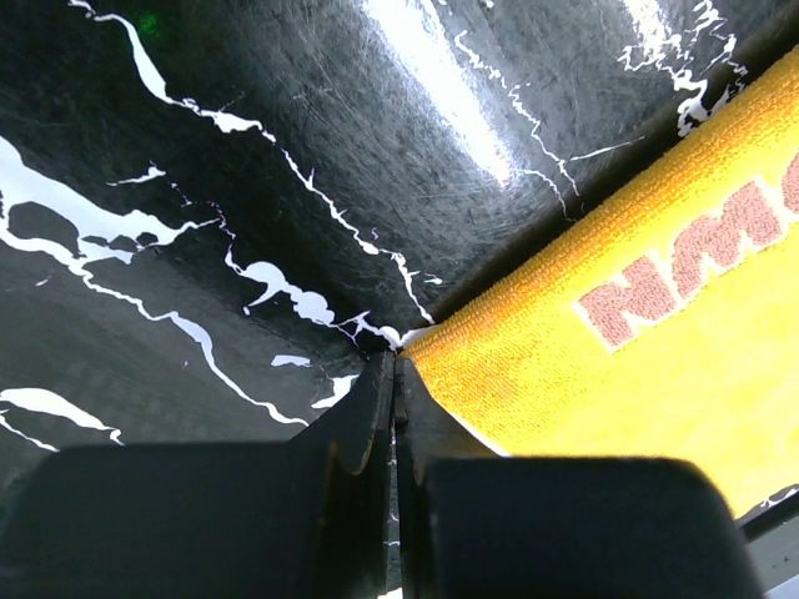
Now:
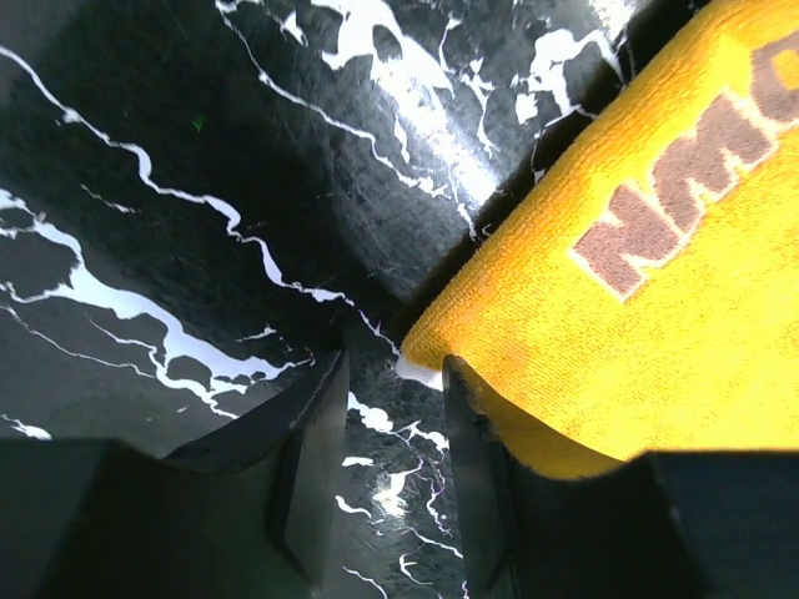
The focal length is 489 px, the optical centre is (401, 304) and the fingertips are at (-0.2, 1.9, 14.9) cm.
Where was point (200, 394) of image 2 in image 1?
[65, 262]
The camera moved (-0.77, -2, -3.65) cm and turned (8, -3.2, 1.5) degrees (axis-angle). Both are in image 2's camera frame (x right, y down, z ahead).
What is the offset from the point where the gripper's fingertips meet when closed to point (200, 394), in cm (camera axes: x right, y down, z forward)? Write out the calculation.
Same point in image 1: (65, 262)
Lens distortion: small
Without the rotation = (65, 262) rotated by (-8, 3.2, -1.5) degrees = (104, 339)
Parallax in x = 104 - 200 = -96 px
Pixels from centre = 104 - 401 = -297 px
Depth = (focal length * move right - pixels from centre * move ahead) / parallax = (489 * (-0.77) - (-297) * (-3.65)) / (-96) = (-376.53 - 1084.05) / (-96) = -1460.58 / (-96) = 15.2 cm
Right of the camera = (x - centre x) * depth / focal length = (200 - 401) * 15.2 / 489 = -6.2 cm
Down from the camera = (y - centre y) * depth / focal length = (394 - 304) * 15.2 / 489 = 2.8 cm
From the fingertips = (right, down, depth) - fingertips = (-6.2, 2.8, 15.2) - (-0.2, 1.9, 14.9) = (-6.0, 0.9, 0.3) cm
If I closed now, would that point be between the fingertips? no
